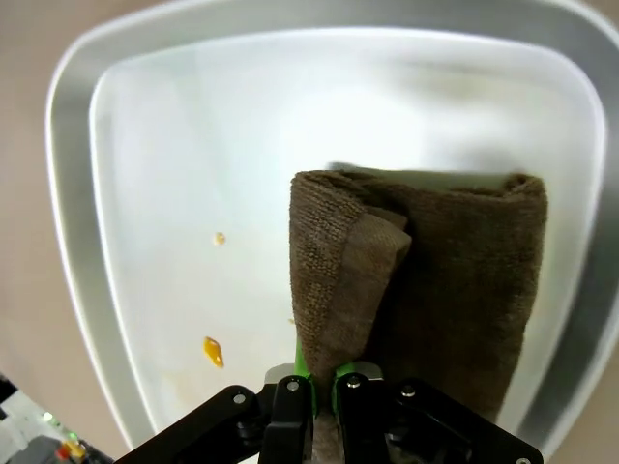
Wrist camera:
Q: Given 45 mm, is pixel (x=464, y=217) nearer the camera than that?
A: no
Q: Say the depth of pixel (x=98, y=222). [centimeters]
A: 19.4 cm
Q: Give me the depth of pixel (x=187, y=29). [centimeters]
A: 13.5 cm
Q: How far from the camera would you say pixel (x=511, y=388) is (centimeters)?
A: 14.4 cm
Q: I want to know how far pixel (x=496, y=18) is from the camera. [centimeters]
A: 9.7 cm
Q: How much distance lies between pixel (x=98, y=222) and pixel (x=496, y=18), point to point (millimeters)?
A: 233 mm
